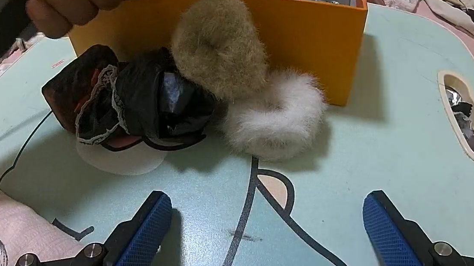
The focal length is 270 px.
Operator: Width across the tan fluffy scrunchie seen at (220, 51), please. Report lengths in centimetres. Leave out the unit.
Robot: 3.8
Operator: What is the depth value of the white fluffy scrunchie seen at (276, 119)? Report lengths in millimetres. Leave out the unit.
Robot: 125
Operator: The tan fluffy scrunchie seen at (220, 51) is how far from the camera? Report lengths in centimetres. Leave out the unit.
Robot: 11.0
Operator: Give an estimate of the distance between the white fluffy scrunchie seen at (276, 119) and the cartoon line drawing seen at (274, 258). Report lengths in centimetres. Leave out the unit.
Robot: 6.3
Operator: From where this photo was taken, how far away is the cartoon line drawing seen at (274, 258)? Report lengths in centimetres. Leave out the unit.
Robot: 10.3
